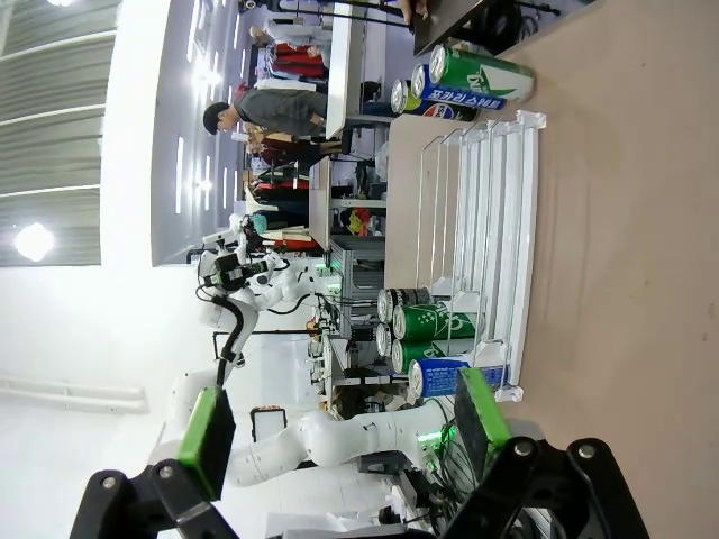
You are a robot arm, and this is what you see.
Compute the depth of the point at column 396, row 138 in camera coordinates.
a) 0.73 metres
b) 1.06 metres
b) 1.06 metres
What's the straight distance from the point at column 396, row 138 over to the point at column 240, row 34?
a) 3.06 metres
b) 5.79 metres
b) 5.79 metres
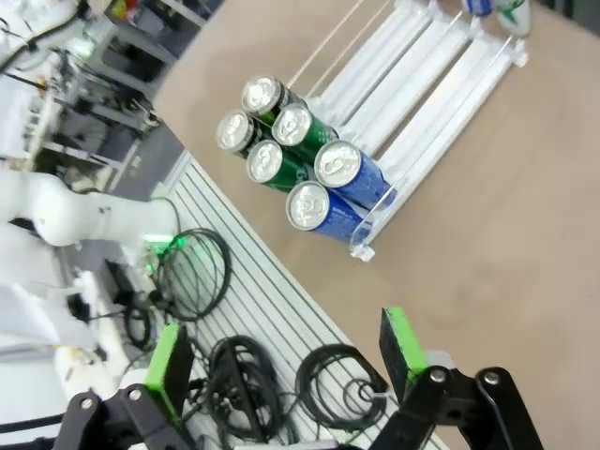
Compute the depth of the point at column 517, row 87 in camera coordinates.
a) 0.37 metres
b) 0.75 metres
a) 0.37 metres
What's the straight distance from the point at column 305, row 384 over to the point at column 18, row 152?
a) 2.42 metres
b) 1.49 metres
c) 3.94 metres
a) 2.42 metres
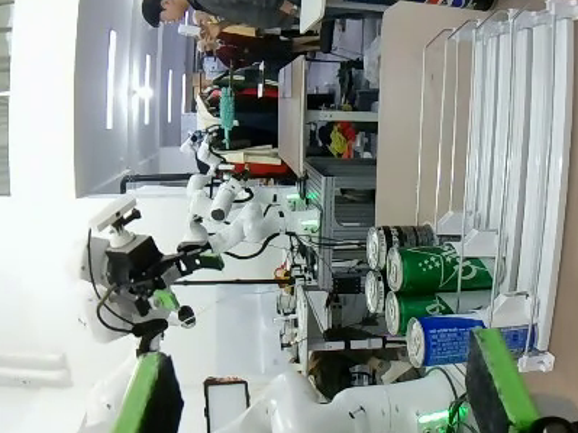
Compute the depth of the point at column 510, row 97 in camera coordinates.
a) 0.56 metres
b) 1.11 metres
a) 0.56 metres
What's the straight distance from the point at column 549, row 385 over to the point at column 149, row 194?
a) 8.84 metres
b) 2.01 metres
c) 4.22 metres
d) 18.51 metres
c) 4.22 metres
